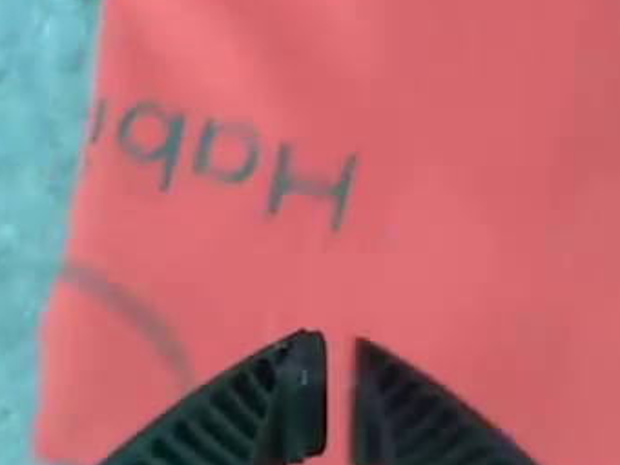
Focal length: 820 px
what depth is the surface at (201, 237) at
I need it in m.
0.170 meters
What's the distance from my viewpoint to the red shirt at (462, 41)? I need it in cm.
16.4 centimeters
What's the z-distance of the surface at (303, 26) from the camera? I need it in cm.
16.7 centimeters
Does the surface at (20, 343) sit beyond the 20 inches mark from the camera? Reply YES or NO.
NO
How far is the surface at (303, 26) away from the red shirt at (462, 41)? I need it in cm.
3.2 centimeters
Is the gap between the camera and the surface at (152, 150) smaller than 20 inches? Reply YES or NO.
YES
